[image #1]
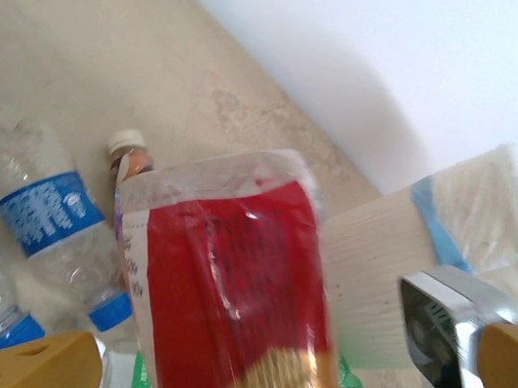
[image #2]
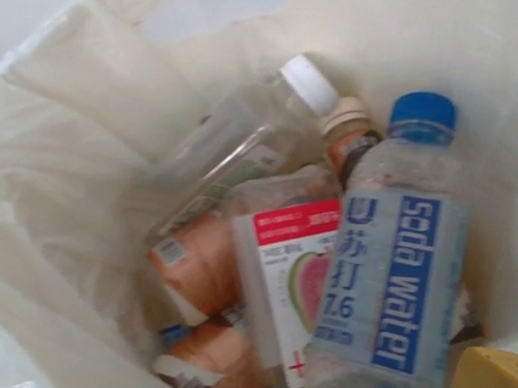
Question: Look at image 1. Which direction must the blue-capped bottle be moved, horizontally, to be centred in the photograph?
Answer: Right

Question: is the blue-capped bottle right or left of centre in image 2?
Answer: Right

